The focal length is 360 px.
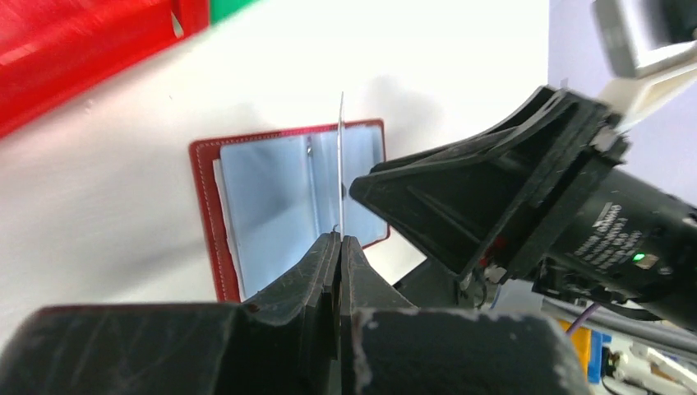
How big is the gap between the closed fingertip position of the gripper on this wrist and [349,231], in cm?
13.0

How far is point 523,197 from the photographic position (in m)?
0.160

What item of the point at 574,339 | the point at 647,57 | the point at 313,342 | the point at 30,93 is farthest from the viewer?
the point at 574,339

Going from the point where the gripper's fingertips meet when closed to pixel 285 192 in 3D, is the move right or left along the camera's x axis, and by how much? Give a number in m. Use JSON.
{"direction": "left", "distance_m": 0.039}

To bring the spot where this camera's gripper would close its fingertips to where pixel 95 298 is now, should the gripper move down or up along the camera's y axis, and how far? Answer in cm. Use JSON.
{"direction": "down", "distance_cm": 2.9}

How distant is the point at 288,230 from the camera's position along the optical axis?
23.6 cm

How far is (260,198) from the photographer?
8.64 inches

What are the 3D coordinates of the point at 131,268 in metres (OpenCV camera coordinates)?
(-0.110, 0.033, 0.175)

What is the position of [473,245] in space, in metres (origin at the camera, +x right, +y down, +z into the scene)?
(0.062, 0.023, 0.184)

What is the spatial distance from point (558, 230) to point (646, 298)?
0.060 metres

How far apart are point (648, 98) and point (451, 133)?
0.798ft

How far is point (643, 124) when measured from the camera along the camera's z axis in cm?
56.1

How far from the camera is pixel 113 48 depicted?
129mm

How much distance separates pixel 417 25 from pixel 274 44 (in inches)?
6.24

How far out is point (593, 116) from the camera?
14.4 centimetres

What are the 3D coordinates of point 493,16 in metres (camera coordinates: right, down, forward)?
(0.169, -0.224, 0.426)

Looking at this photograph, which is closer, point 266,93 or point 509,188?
point 509,188

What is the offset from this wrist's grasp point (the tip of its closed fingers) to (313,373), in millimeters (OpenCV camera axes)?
(-3, 16, -83)

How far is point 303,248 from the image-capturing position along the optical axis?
0.248 m

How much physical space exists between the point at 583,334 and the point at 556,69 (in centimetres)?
51.8

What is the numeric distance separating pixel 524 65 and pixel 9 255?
578 mm

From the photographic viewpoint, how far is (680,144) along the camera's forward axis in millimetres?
538

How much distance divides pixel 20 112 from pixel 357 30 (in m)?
0.212

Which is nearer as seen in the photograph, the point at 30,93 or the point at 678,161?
the point at 30,93

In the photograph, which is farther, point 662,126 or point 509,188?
point 662,126

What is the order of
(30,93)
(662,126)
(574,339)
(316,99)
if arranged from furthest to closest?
1. (574,339)
2. (662,126)
3. (316,99)
4. (30,93)

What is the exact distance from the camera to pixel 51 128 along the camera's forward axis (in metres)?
0.147
